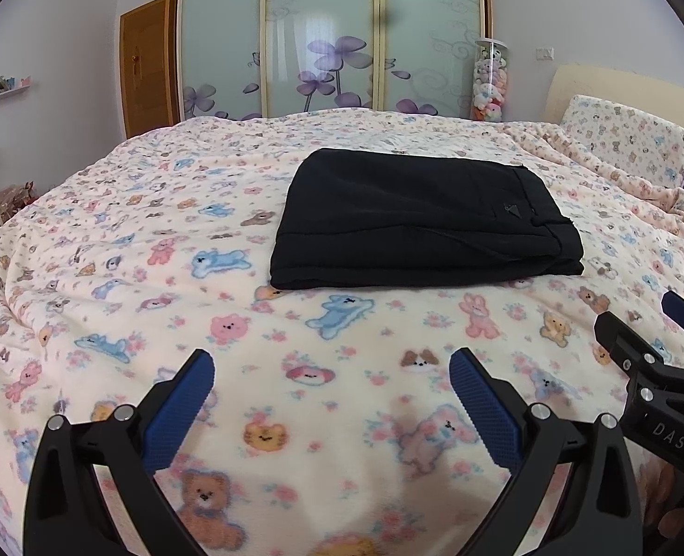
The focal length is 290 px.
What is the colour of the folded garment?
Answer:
Black
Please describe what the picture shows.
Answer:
A folded black garment lies on a bed covered with a cream blanket printed with cartoon animals, with open gripper jaws in the foreground and floral-patterned sliding panels and a brown wooden door in the background.
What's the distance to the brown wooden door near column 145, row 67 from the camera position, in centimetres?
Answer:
174.5 cm
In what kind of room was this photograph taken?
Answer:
A bedroom
